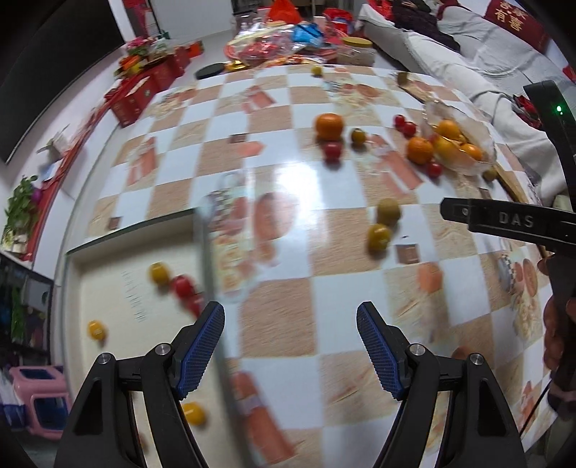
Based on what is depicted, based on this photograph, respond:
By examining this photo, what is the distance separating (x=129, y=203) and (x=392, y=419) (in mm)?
384

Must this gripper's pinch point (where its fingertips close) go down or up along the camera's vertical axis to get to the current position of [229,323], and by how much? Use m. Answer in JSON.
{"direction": "down", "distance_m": 0.032}

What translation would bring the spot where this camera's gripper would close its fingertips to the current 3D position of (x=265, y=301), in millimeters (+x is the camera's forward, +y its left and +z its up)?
(53, 20, -13)

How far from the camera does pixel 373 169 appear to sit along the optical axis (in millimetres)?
232

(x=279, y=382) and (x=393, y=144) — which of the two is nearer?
(x=279, y=382)

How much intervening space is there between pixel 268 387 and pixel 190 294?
0.102m

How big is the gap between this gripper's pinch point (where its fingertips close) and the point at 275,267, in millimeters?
68

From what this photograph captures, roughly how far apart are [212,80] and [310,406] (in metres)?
0.571

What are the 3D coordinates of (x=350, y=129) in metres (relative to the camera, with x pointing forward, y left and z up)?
(0.262, -0.080, 0.156)

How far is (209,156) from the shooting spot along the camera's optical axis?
26.0 cm

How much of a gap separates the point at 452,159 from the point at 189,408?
1.213 feet

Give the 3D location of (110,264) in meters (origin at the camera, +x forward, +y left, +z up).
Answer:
(0.198, 0.211, -0.022)

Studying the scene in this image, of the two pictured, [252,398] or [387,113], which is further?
[387,113]

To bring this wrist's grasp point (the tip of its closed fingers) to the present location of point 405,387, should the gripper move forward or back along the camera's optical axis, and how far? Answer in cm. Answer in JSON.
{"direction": "back", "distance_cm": 7.3}

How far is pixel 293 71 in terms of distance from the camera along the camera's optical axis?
349 millimetres

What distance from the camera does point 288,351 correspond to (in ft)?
0.543

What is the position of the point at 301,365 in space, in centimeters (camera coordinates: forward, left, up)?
(16.0, -0.9, -9.6)

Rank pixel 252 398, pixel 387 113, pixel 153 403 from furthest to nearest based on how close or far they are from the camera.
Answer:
pixel 387 113, pixel 252 398, pixel 153 403

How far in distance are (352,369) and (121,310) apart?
23.2 centimetres

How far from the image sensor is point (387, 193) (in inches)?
8.59

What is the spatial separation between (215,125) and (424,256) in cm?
32.8

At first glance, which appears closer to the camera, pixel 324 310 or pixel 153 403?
pixel 153 403

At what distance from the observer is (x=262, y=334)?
17.3cm

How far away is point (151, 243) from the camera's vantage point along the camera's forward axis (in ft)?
0.674

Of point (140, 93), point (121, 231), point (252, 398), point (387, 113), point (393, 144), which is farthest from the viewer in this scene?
point (140, 93)

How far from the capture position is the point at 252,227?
21.2 centimetres

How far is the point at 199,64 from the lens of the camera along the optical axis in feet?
5.661
